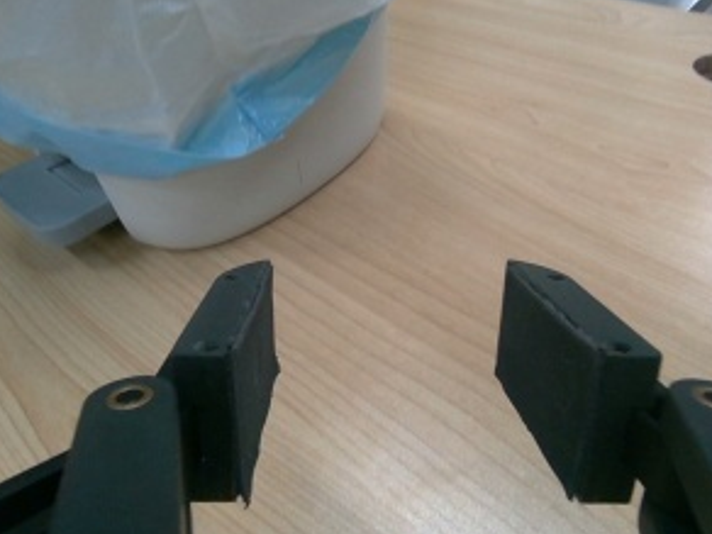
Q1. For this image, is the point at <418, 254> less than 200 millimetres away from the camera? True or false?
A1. false

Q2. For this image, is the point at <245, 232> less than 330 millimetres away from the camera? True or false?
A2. true

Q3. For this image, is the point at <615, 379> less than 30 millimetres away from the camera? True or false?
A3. false

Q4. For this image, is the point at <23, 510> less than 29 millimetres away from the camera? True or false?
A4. false

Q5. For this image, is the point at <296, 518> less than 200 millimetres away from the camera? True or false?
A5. true

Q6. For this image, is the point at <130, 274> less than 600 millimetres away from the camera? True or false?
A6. true

